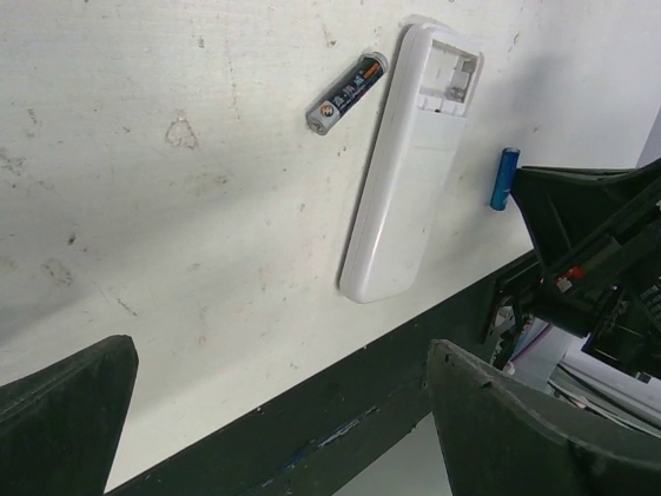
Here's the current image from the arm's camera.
### To grab the remote, do I steer left or right? Answer in a sentence.
The answer is right.

### Does the TCP fall short of the remote after 6 cm along its heading?
yes

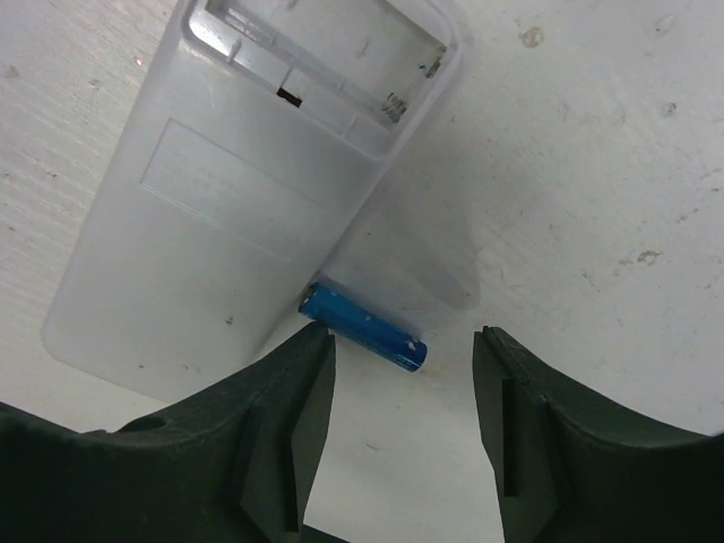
### To grab the blue battery at [364, 328], do I steer left or right? Answer in a sentence.
The answer is left.

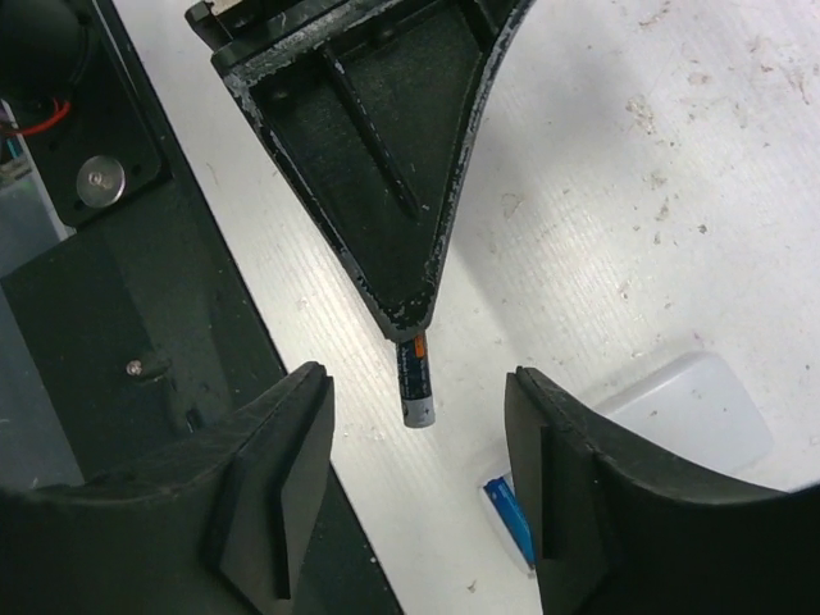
### To grab the black base strip at [146, 320], do I steer left or right? Answer in a sentence.
The answer is left.

